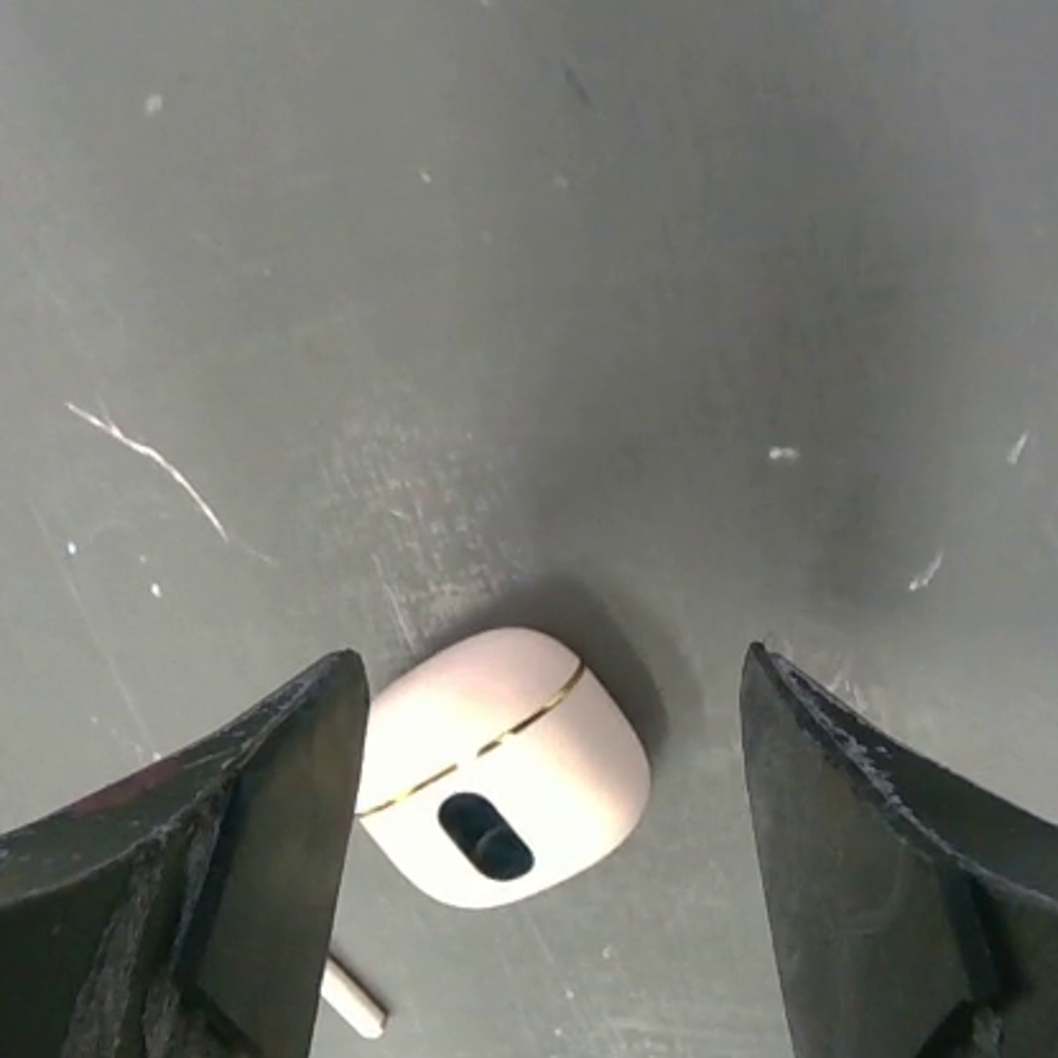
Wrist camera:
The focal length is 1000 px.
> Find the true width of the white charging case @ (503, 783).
4.8 centimeters
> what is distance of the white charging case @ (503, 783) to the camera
16.4 centimeters
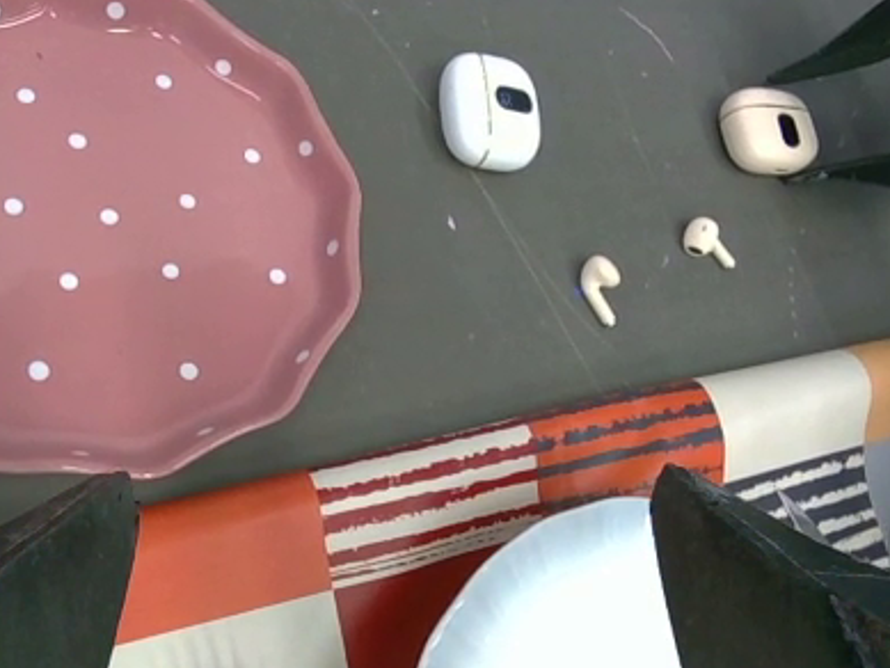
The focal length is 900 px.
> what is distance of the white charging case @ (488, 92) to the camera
38.7 centimeters
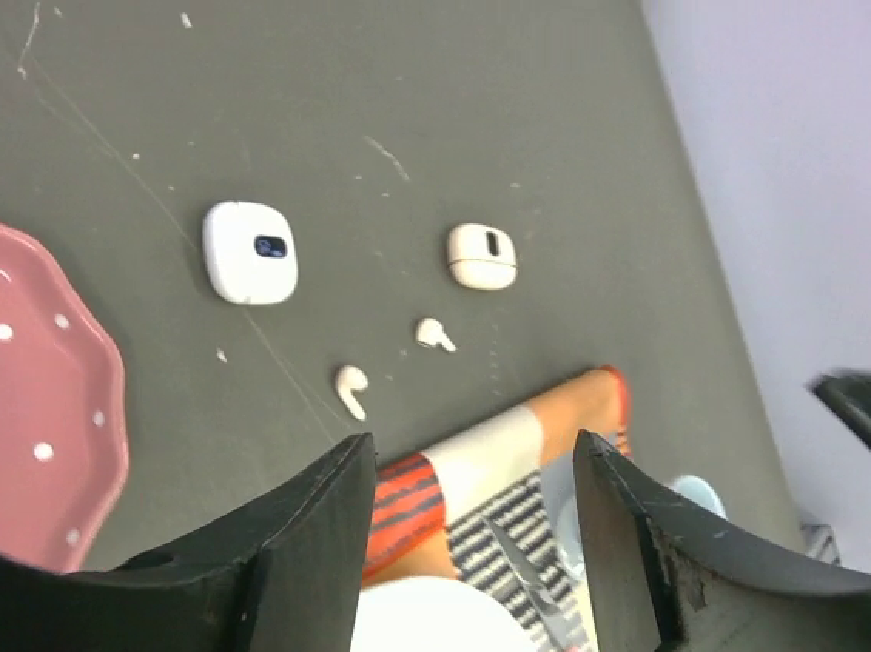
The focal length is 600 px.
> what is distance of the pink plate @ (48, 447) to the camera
24.6 centimeters
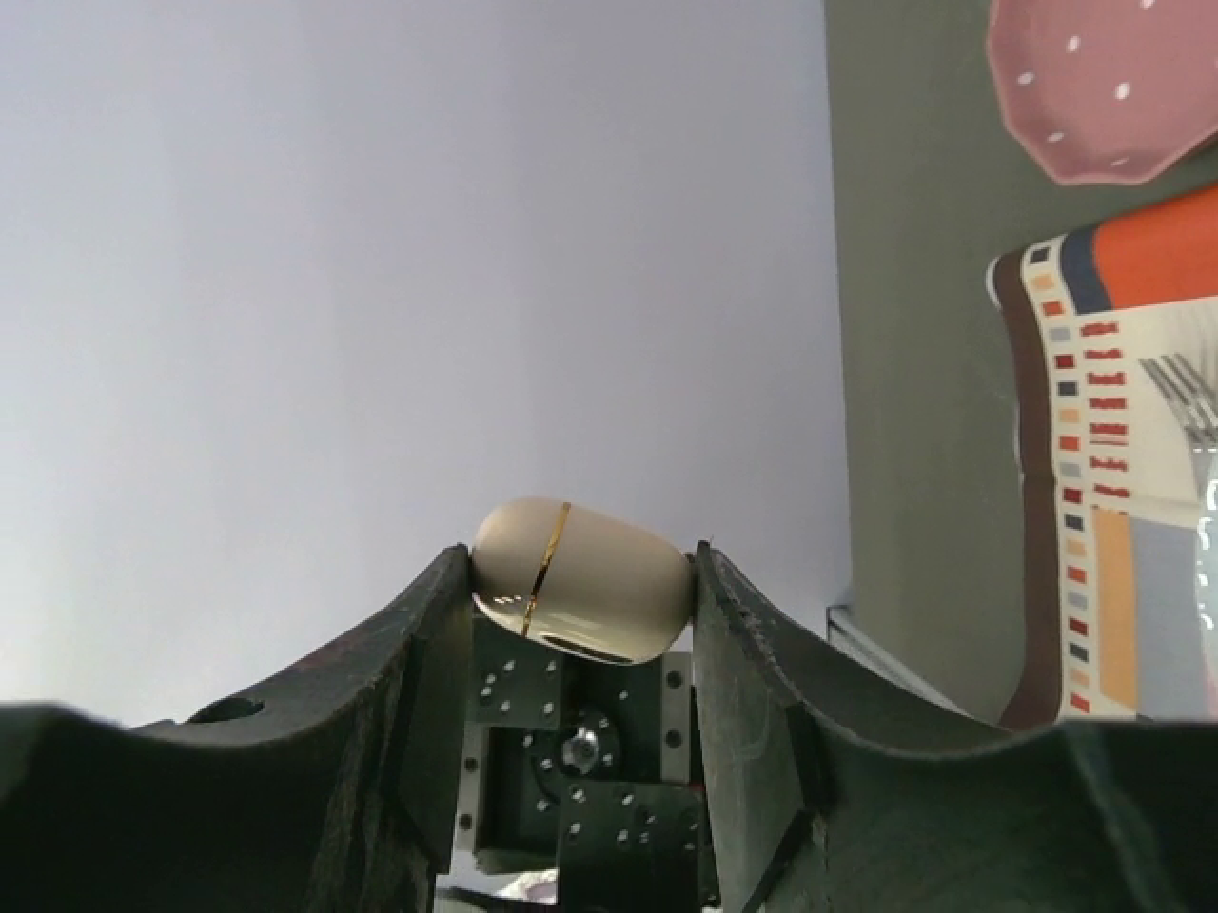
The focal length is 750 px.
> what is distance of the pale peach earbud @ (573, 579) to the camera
14.0 centimeters
